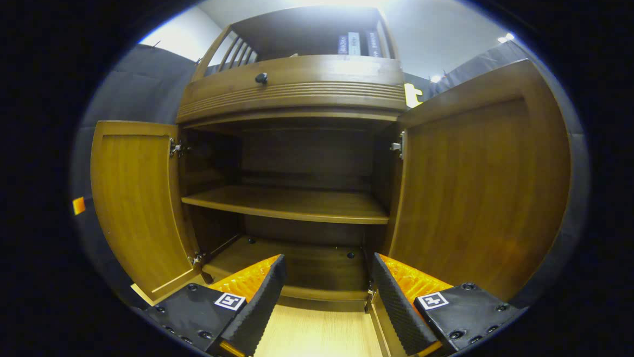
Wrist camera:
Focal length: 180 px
range the surface at (374, 106) to the bare shelves seen at (296, 202) (cm)	31
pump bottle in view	no
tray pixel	tray not visible
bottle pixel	not in the image
